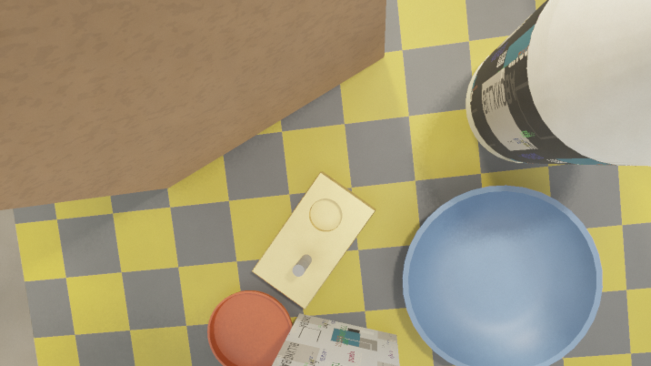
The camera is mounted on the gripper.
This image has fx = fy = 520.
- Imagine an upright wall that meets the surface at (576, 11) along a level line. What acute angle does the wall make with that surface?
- ~27 deg
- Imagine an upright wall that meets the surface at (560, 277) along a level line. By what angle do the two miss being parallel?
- ~55 deg
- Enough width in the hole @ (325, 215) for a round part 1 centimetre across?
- yes
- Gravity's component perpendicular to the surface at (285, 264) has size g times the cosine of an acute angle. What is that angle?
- ~0 deg
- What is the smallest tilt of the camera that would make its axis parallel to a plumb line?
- ~7 deg
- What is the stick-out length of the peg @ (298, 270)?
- ~3 centimetres
